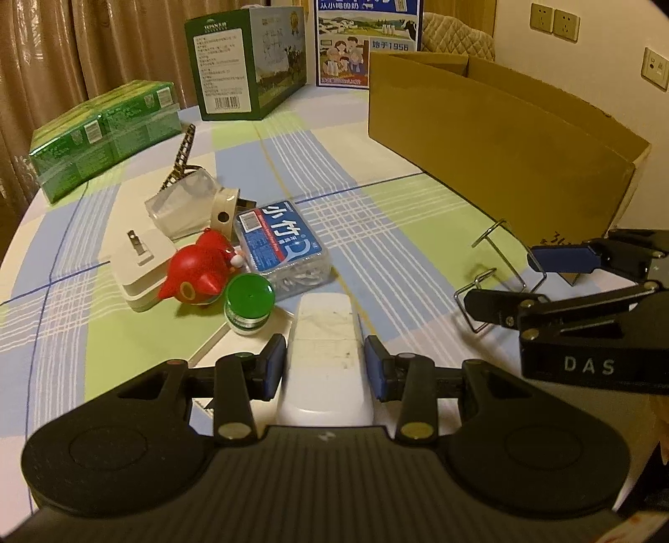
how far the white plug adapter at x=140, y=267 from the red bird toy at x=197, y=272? 62 millimeters.
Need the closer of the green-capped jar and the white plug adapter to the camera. The green-capped jar.
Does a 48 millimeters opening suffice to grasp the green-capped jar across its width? Yep.
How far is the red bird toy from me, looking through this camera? 198 millimeters.
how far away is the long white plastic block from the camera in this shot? 128 millimeters.
